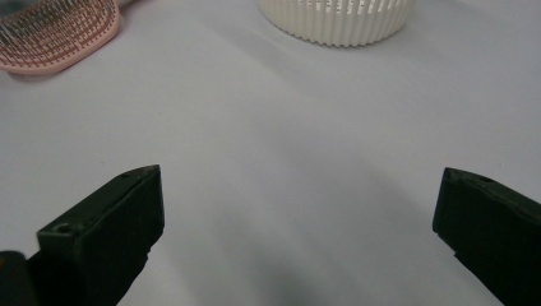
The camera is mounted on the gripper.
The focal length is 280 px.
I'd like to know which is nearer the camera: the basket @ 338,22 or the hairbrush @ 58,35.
The basket
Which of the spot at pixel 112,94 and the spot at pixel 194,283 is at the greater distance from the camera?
The spot at pixel 112,94
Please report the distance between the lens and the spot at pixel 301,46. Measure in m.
0.241 m
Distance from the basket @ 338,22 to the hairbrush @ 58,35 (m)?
0.248 m
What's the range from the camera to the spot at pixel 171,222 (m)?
0.158 m
